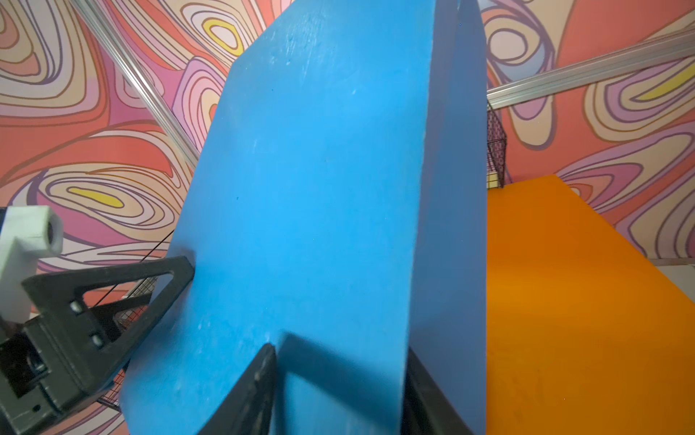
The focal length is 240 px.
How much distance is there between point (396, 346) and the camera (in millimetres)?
70

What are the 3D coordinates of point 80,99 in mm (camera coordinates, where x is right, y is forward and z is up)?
(-607, 575, 261)

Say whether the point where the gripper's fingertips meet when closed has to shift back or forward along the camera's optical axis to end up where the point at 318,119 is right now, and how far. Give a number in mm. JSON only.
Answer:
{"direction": "forward", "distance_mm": 28}

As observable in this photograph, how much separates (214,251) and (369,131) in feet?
0.449

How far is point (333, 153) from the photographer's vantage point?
0.349 ft

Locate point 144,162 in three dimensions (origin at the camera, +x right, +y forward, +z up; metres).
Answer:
(-0.525, 0.667, 0.140)

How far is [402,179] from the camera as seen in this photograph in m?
0.079

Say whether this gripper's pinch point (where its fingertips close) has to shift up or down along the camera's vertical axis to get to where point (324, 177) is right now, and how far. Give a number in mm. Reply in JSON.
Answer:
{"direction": "up", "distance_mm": 67}

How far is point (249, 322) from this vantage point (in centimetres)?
11.7

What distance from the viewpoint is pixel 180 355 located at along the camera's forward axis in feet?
0.525

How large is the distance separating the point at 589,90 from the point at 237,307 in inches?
25.01

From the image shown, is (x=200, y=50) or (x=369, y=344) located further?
(x=200, y=50)

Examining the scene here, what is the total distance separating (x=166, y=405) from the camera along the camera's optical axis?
0.154 m

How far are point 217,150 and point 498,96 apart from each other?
20.24 inches

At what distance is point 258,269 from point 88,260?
28.49 inches

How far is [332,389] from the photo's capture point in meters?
0.080

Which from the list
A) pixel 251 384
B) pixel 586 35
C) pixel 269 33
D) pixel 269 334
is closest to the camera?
pixel 251 384

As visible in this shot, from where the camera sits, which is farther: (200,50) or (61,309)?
(200,50)

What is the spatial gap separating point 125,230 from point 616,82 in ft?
3.543

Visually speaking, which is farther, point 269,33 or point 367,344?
point 269,33

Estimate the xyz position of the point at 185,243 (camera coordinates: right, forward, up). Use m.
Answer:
(-0.136, 0.219, -0.022)

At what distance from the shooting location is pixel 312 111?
0.428ft

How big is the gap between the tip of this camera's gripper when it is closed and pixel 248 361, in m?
0.042

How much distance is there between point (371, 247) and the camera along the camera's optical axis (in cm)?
8.1

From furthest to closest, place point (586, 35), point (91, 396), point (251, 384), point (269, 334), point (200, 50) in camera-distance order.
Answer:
1. point (200, 50)
2. point (586, 35)
3. point (91, 396)
4. point (269, 334)
5. point (251, 384)

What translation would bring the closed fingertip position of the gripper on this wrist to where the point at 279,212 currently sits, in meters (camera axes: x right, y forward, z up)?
(-0.030, 0.030, 0.053)
